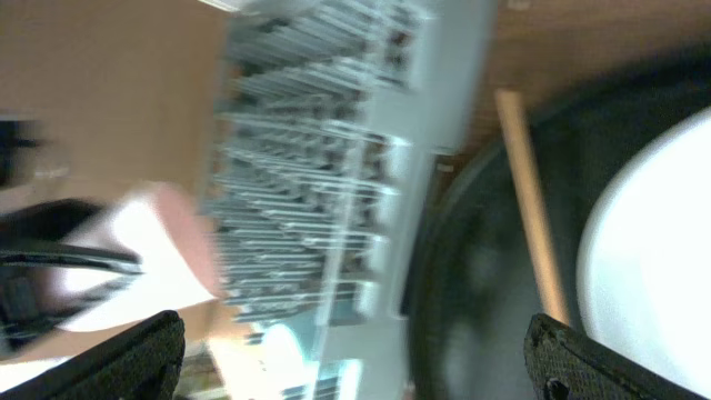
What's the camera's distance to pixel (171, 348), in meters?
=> 0.089 m
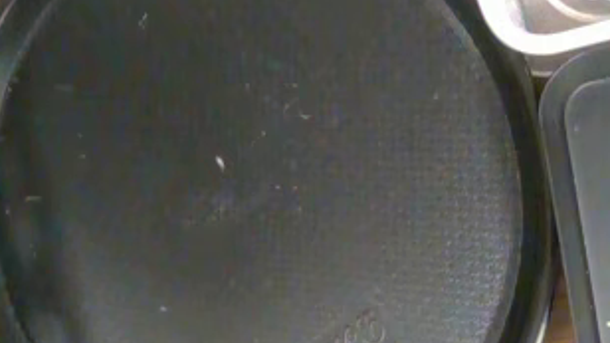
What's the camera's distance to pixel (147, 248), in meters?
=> 0.374 m
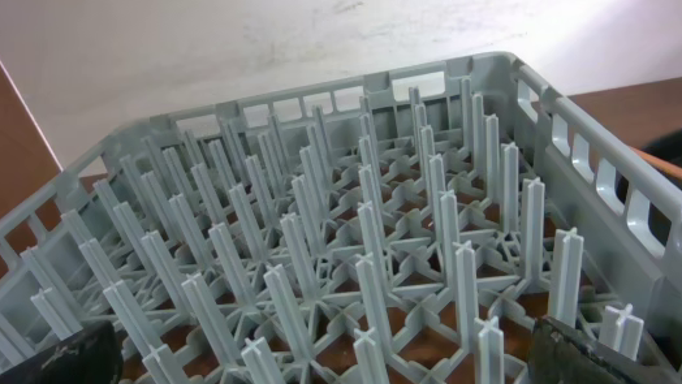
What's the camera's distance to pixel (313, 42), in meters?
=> 0.565 m
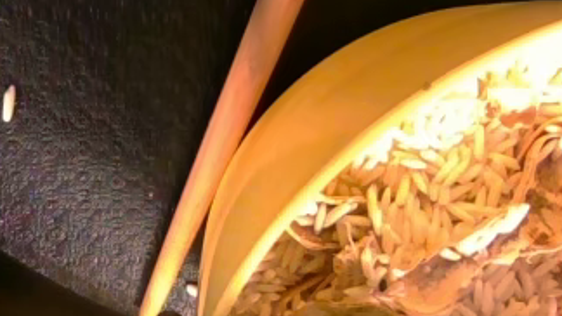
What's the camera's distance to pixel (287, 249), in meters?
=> 0.111 m
